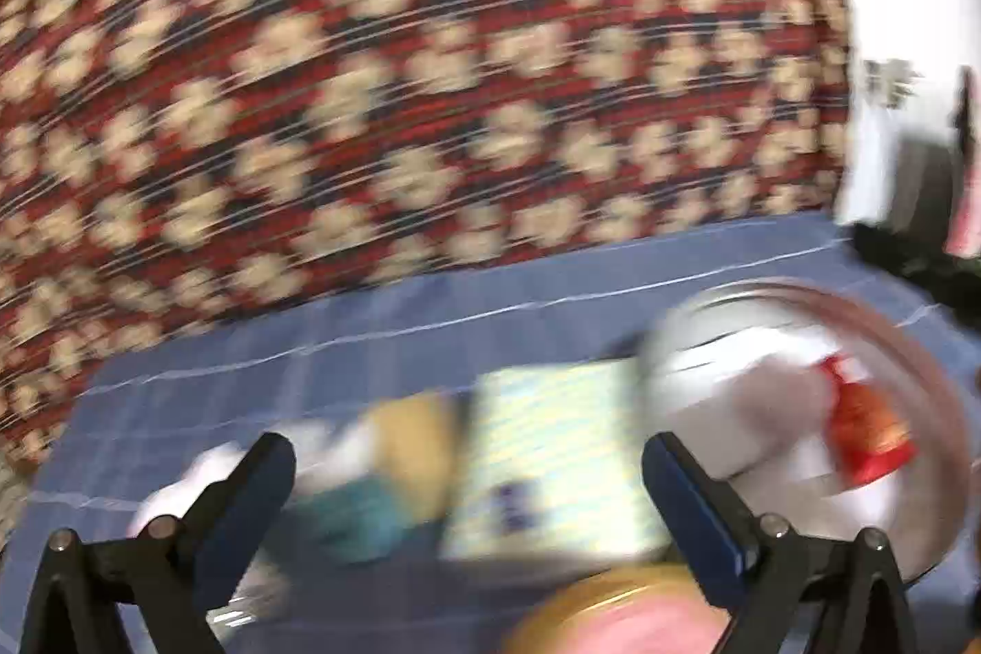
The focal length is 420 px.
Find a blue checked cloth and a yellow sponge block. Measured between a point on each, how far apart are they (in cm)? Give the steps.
Blue checked cloth: pixel (384, 648), depth ≈ 17.1 cm
Yellow sponge block: pixel (415, 431), depth ≈ 23.3 cm
Difference in the image plane ≈ 11.4 cm
Depth difference = 23.3 − 17.1 = 6.2 cm
Total distance = √(difference in the image plane² + depth difference²) = √(11.4² + 6.2²) = 13.0 cm
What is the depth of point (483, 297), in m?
0.44
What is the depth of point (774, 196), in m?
0.52
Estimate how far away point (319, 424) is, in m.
0.30
